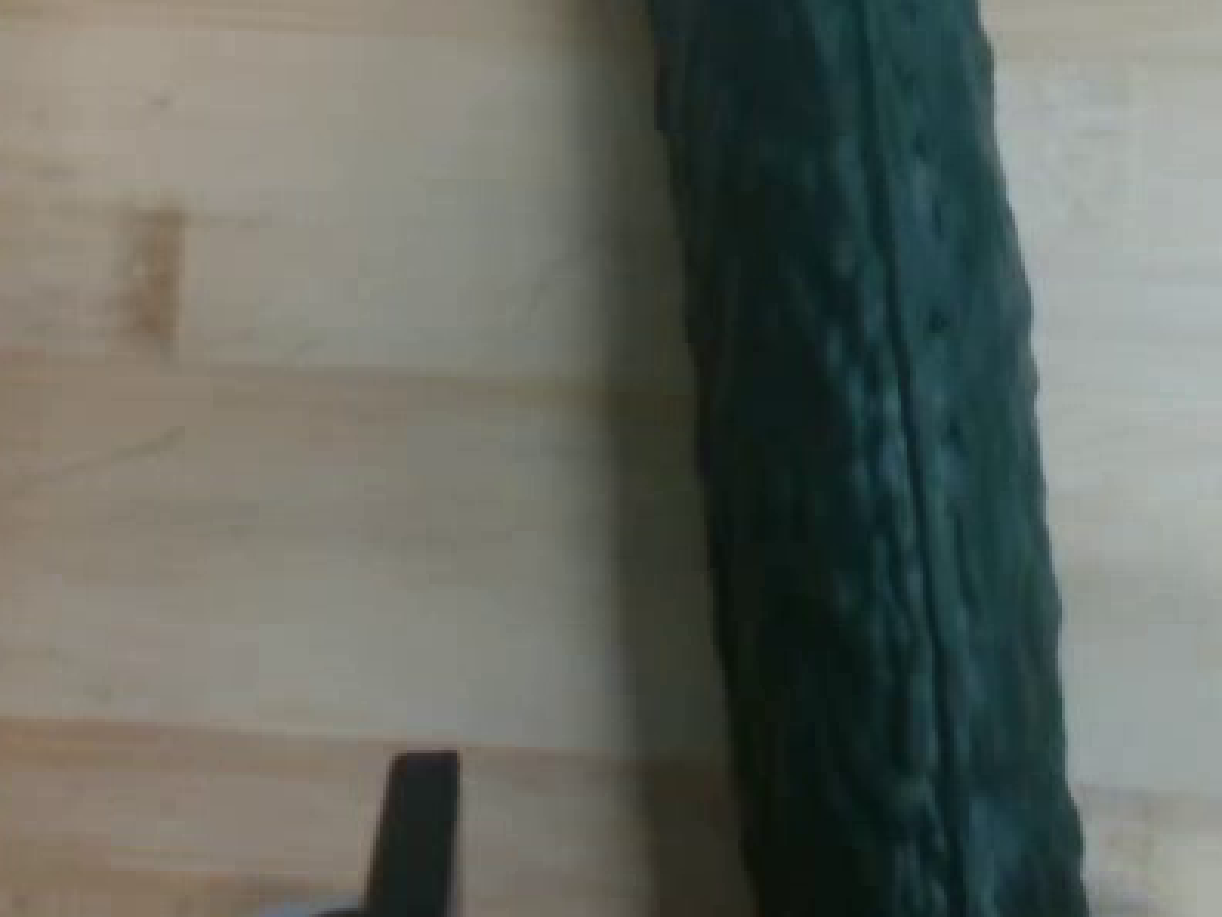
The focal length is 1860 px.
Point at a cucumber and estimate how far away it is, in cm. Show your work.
Position in the image: (887, 615)
Opposite edges: (697, 433), (1031, 395)
Apparent size = sqrt((1031 - 697)^2 + (433 - 395)^2) = 336 px
Real size: about 3.6 cm
Depth = focal length * real size / apparent size = 1860 * 3.6 / 336 = 19.9 cm
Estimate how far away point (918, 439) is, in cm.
19.2
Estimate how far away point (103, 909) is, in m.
0.218
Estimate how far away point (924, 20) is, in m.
0.208
